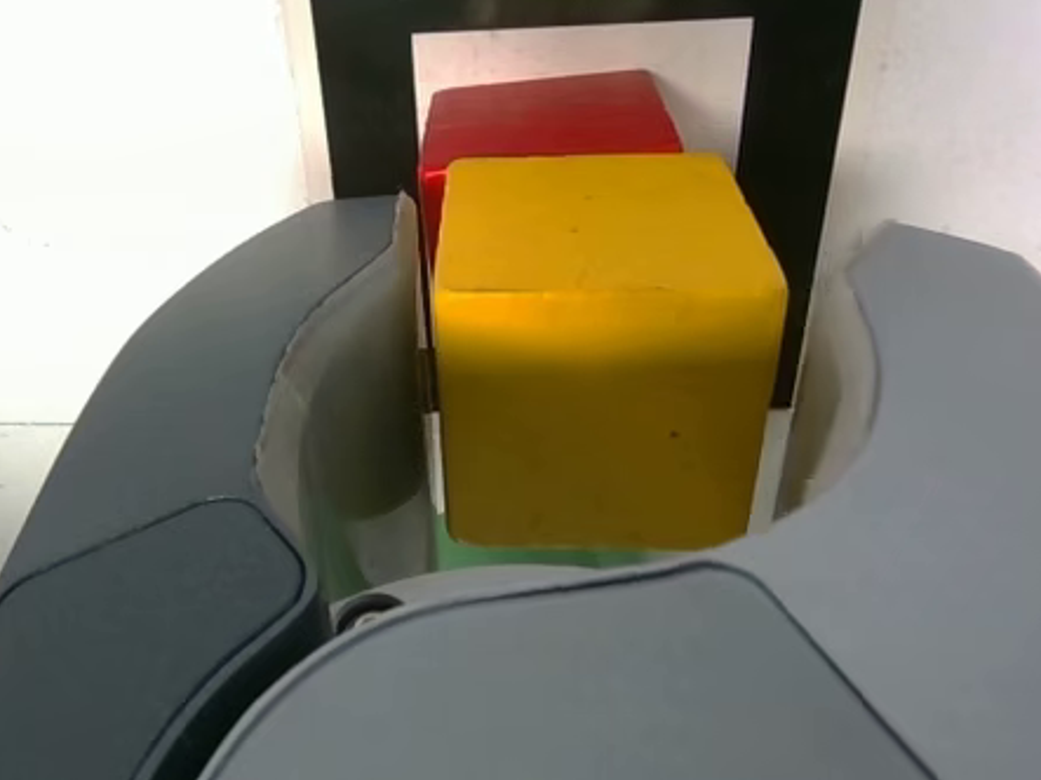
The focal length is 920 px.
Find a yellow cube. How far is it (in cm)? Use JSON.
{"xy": [605, 341], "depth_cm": 10.2}
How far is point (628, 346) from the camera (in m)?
0.10
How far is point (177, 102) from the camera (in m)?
0.18
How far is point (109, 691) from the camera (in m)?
0.06
